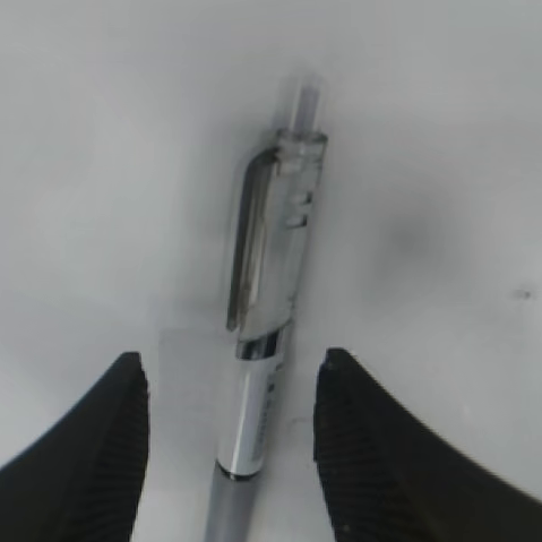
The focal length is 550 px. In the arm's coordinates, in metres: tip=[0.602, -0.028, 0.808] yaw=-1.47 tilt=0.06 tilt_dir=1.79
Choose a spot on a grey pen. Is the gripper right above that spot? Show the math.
Grey pen: at (267, 340)
Going straight down, the gripper lands at: (229, 342)
Offset right in the image ≈ 0.009 m
Offset up in the image ≈ 0.002 m
Image right, in the arm's axes = (cos(yaw), sin(yaw)) = (cos(-1.47), sin(-1.47)) = (0.101, -0.995)
Image up, in the arm's axes = (-sin(yaw), cos(yaw)) = (0.995, 0.101)
Move = offset right * image right + offset up * image up = 0.009 * (0.101, -0.995) + 0.002 * (0.995, 0.101) = (0.003, -0.009) m
Goal = tip + move = (0.602, -0.028) + (0.003, -0.009) = (0.605, -0.037) m
Length of the move = sqrt(0.003^2 + (-0.009)^2) = 0.009 m
Lined up (within 0.02 m)? 0.009 < 0.02, so yes
